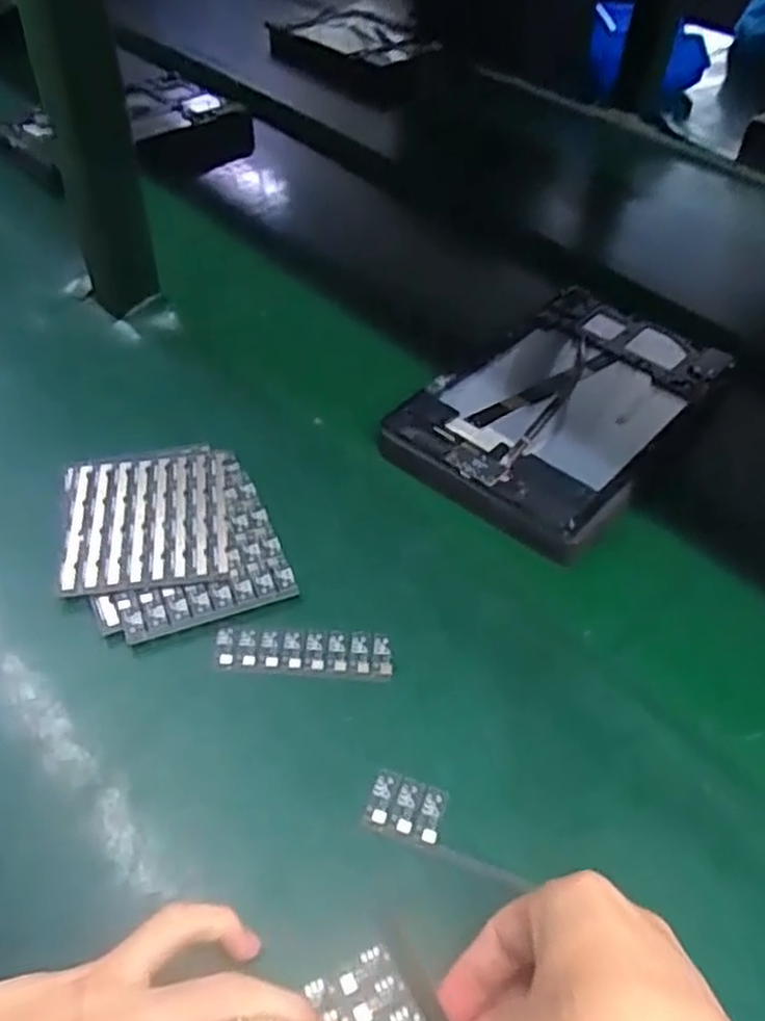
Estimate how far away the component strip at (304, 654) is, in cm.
42.2
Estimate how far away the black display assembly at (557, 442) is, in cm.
55.7
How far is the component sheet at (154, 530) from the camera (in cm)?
47.7
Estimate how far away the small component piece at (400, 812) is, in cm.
36.2
